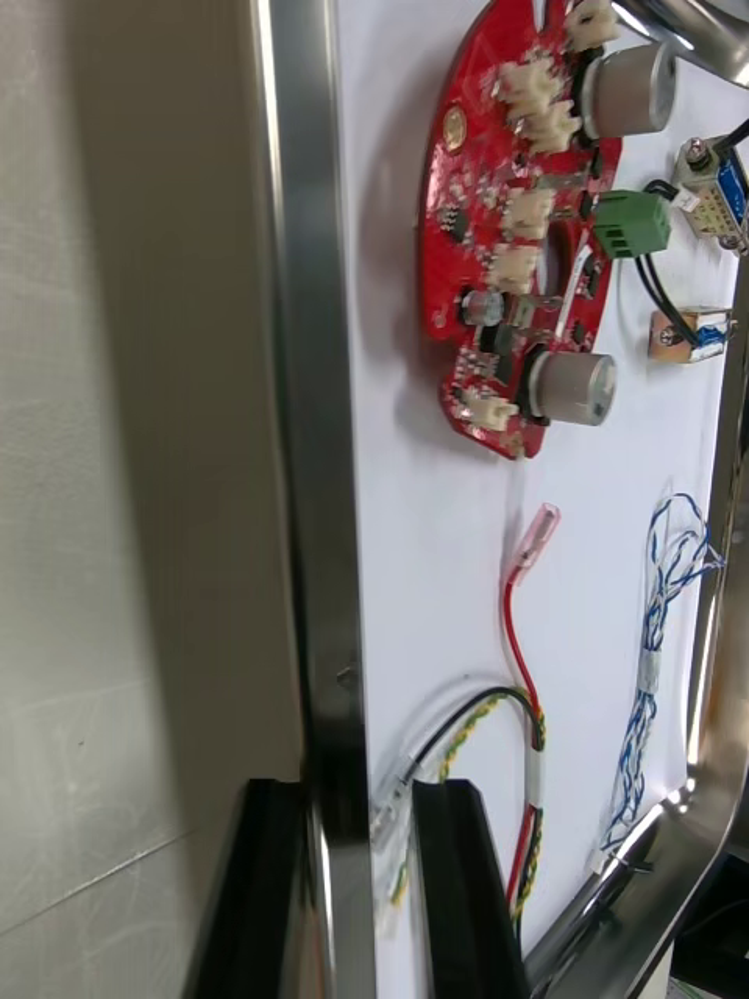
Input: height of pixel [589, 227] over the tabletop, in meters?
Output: Measured up from the tabletop, pixel [589, 227] is at 0.015 metres.
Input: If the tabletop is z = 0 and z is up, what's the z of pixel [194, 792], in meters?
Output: Measured up from the tabletop, pixel [194, 792] is at 0.000 metres.
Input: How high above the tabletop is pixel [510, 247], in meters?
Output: Measured up from the tabletop, pixel [510, 247] is at 0.024 metres.
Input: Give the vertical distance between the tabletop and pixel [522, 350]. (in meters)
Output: Pixel [522, 350] is 0.019 metres above the tabletop.
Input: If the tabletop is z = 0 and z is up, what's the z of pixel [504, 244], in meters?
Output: Measured up from the tabletop, pixel [504, 244] is at 0.023 metres.
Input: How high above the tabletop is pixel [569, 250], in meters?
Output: Measured up from the tabletop, pixel [569, 250] is at 0.016 metres.
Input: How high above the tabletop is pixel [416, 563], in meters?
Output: Pixel [416, 563] is 0.000 metres above the tabletop.
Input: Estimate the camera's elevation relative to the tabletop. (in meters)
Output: The camera is 0.107 metres above the tabletop.
